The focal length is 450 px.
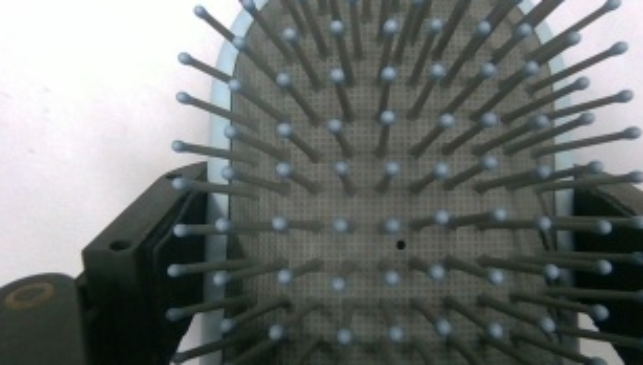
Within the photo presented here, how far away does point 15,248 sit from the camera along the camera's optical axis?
0.153m

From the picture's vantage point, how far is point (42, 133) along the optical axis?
0.508 ft

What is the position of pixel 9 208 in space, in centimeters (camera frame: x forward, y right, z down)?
(15.4, -10.3, 0.9)

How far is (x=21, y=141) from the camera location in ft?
0.508

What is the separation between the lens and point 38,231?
6.02 inches

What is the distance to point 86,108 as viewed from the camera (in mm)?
155

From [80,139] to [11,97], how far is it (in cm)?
2.8

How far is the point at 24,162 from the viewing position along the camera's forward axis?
0.507 ft

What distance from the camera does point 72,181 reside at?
0.504 feet

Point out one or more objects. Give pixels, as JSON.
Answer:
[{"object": "light blue hairbrush", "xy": [390, 200]}]

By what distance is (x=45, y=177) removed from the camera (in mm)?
154

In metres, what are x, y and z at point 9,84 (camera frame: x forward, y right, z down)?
(0.156, -0.105, -0.033)
